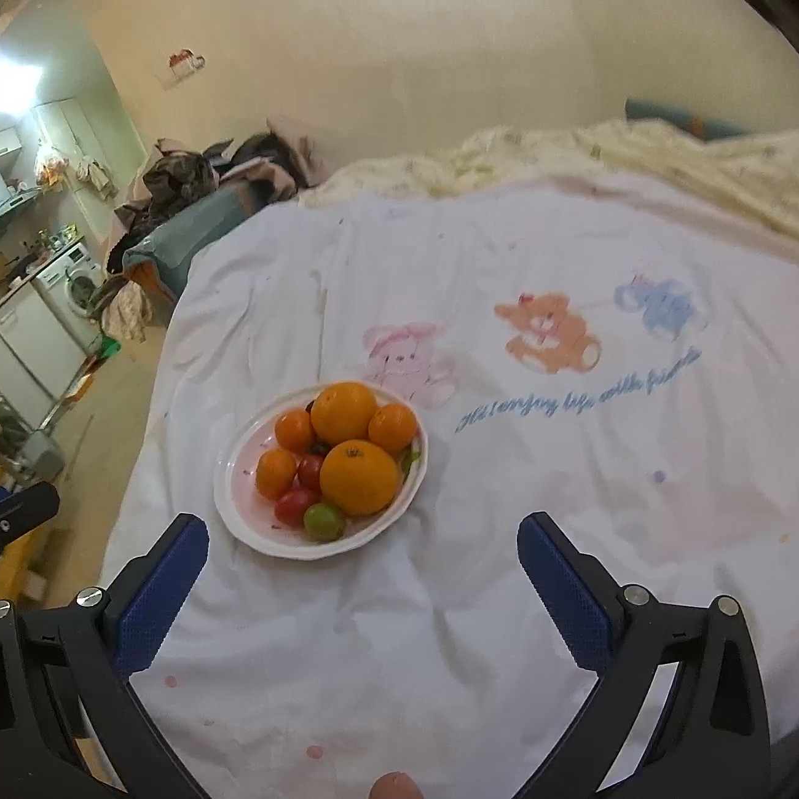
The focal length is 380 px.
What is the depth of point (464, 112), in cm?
120.5
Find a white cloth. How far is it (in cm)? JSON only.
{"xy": [676, 364], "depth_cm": 27.4}
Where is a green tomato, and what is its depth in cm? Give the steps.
Location: (324, 522)
Opposite edges: (303, 523), (345, 523)
Apparent size = 345 − 303 = 42 px
True size ≈ 3.3 cm
Distance = focal length × true size ÷ apparent size = 380 × 3.3 ÷ 42 = 29.9 cm
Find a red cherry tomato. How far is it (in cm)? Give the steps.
Location: (293, 503)
Opposite edges: (282, 523), (307, 488)
Apparent size = √((307 − 282)² + (523 − 488)²) = 43 px
True size ≈ 3.6 cm
Distance = focal length × true size ÷ apparent size = 380 × 3.6 ÷ 43 = 31.8 cm
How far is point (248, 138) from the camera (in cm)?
120.1
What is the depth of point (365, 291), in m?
0.528
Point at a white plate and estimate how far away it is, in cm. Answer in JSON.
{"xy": [246, 511], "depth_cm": 32.0}
